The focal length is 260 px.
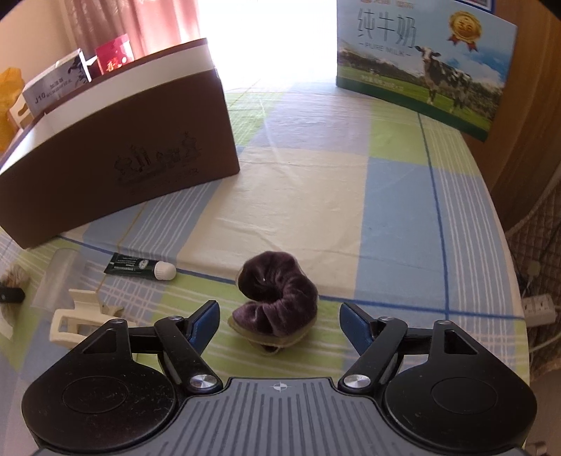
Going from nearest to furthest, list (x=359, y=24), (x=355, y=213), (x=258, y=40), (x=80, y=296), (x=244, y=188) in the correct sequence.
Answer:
1. (x=80, y=296)
2. (x=355, y=213)
3. (x=244, y=188)
4. (x=359, y=24)
5. (x=258, y=40)

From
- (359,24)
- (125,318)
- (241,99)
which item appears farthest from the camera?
(241,99)

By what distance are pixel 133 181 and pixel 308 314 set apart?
224mm

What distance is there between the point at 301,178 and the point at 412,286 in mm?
149

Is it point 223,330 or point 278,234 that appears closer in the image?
point 223,330

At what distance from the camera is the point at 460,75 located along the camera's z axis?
0.245 metres

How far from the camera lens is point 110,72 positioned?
30.2 centimetres

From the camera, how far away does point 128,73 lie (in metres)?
0.317

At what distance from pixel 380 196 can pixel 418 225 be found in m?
0.046

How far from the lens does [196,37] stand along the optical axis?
40.71 inches

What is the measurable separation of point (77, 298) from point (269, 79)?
0.487m

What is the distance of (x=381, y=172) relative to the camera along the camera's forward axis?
258mm

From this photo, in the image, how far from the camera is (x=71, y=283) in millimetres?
196

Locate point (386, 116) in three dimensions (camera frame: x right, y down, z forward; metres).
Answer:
(0.155, -0.183, 0.329)

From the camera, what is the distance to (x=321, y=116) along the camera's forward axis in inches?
13.20

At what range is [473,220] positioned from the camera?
0.210m

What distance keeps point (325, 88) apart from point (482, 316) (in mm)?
416

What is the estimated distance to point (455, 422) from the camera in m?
0.036

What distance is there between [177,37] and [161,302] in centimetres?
152.5

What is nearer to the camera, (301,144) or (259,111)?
(301,144)

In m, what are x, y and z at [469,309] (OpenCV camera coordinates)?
(0.149, 0.053, 0.163)

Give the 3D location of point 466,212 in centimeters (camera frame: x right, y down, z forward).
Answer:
(18.9, -3.0, 21.7)

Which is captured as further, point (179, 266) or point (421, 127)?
point (421, 127)
